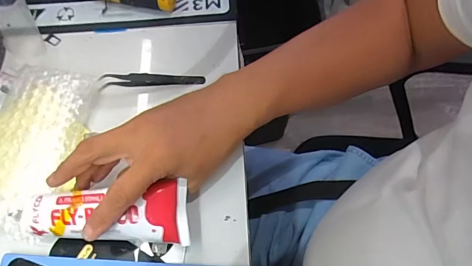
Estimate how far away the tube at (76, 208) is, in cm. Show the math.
Edge pixels: (21, 211), (187, 211)
Physical size parallel to the image plane ≈ 14.3 cm
Size in the image = 187 - 21 = 166 px
Focal length ≈ 370 px
Depth = focal length · physical size / size in the image = 370 · 14.3 / 166 = 31.9 cm
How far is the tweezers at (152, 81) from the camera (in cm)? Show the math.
Edge pixels: (99, 79), (205, 78)
Physical size parallel to the image plane ≈ 11.7 cm
Size in the image = √((205 - 99)² + (79 - 78)²) = 106 px
Depth = focal length · physical size / size in the image = 370 · 11.7 / 106 = 40.8 cm
